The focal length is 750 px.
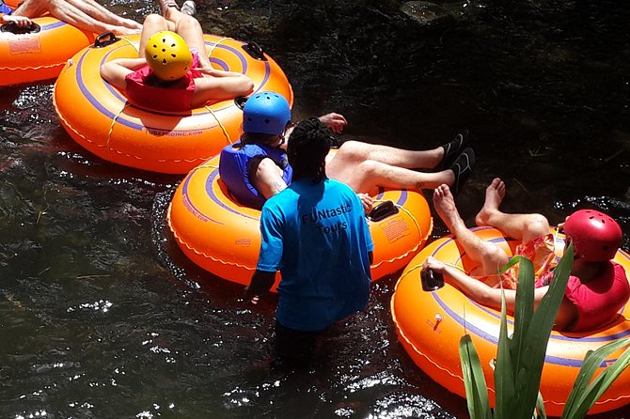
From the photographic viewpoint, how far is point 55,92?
254 inches

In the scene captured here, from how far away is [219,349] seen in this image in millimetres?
4668

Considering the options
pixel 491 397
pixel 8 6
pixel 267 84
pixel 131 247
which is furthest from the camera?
pixel 8 6

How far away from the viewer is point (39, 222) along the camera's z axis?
221 inches

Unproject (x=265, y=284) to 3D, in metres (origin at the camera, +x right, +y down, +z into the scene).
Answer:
(-0.25, 0.38, 3.78)

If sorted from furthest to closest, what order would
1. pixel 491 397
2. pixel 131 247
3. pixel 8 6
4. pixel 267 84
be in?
pixel 8 6, pixel 267 84, pixel 131 247, pixel 491 397

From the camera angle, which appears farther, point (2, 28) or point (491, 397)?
point (2, 28)

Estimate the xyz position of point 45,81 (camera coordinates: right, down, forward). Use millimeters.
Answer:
(-2597, -1237, 7215)

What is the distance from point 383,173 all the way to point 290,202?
67.2 inches

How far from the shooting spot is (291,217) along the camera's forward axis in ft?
12.4

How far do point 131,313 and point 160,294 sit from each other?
0.82ft

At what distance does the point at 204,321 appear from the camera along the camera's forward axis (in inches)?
191

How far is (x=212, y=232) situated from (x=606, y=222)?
247 centimetres

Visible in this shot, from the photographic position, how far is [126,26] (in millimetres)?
7516

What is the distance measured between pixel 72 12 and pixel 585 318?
18.2ft

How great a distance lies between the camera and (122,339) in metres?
4.68

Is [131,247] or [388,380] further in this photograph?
[131,247]

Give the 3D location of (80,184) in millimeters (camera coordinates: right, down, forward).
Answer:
(-1901, -202, 6062)

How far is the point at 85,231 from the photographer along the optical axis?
5574 millimetres

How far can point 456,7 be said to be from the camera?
966cm

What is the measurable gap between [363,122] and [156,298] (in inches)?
119

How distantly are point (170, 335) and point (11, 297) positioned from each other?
112cm

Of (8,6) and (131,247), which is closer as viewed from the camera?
(131,247)
